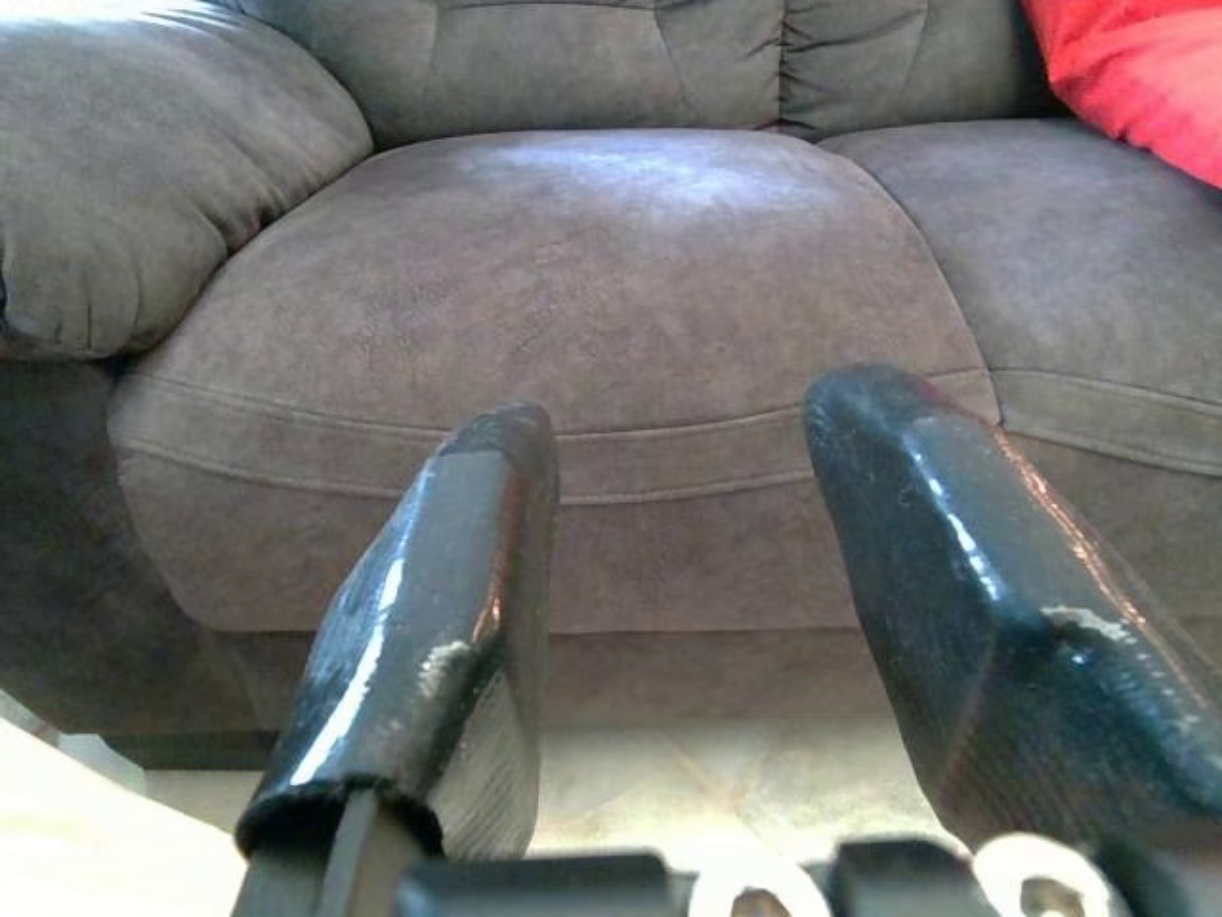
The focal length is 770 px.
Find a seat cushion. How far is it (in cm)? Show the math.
Pixel: (655, 285)
Endpoints: (120, 388), (985, 375)
Apparent size = √((985 − 120)² + (388 − 375)²) = 865 px
Actual size ≈ 48.9 cm
Distance from the camera = focal length × actual size / apparent size = 770 × 48.9 / 865 = 43.5 cm
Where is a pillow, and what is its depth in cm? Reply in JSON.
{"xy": [1135, 65], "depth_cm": 60.2}
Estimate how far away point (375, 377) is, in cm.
42.6
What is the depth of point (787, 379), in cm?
43.4
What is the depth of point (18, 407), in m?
0.413
